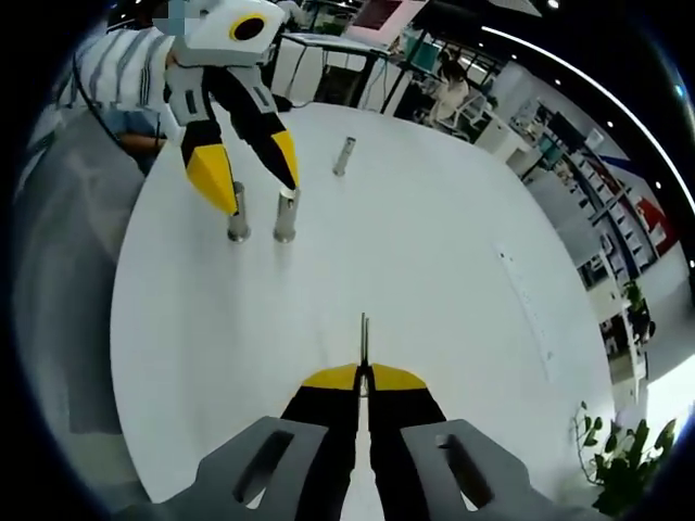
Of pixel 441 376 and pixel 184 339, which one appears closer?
pixel 184 339

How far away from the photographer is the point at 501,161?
0.794 m

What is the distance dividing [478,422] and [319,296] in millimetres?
236

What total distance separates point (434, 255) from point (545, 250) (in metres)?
0.476

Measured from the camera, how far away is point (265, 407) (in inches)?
5.93

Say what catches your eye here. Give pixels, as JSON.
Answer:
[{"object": "held cotter pin", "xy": [364, 335]}]

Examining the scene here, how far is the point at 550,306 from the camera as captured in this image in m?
0.369

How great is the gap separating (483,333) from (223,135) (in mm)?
510

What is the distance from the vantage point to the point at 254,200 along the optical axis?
25.2 centimetres

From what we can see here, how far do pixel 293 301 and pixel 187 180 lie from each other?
226 mm

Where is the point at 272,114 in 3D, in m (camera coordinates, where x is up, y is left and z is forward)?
(0.122, 0.070, 0.148)

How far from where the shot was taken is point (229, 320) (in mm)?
177

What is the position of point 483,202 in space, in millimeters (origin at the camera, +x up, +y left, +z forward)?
(145, -289, 465)

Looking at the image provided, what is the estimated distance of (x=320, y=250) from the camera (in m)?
0.248

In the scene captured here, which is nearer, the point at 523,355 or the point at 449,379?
the point at 449,379

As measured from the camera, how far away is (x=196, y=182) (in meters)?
0.105

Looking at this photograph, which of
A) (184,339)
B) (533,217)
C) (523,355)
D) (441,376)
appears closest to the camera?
(184,339)

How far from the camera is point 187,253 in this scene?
190 millimetres
